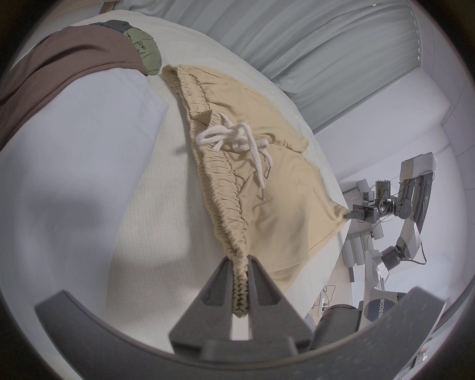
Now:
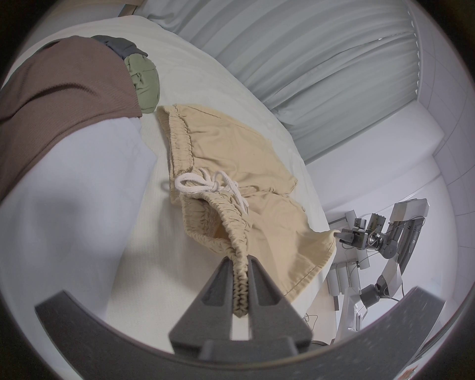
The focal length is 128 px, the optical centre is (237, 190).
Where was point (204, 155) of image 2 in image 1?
[218, 101]
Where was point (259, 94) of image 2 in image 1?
[257, 64]
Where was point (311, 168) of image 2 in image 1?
[319, 137]
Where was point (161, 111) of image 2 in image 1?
[167, 71]
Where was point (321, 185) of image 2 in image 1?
[331, 155]
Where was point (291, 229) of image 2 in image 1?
[309, 185]
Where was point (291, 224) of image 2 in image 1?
[309, 181]
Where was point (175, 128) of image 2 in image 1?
[184, 79]
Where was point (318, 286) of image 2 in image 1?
[338, 249]
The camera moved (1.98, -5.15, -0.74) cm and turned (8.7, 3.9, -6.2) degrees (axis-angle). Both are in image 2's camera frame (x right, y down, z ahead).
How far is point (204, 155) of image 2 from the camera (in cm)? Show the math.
Match in image 1: (218, 101)
Lens distortion: too large to triangulate
Depth ≈ 18.0 cm
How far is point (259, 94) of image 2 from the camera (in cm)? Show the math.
Match in image 1: (257, 64)
Lens distortion: too large to triangulate
Depth ≈ 107.5 cm
